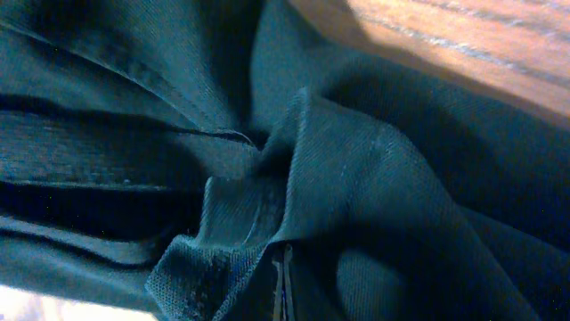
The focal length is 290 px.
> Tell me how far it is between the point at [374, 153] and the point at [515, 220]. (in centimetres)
about 5.1 cm
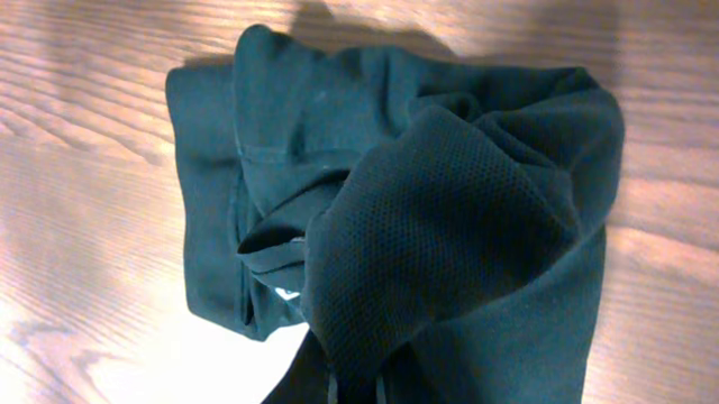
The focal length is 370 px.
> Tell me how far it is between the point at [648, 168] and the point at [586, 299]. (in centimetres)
about 7.0 cm
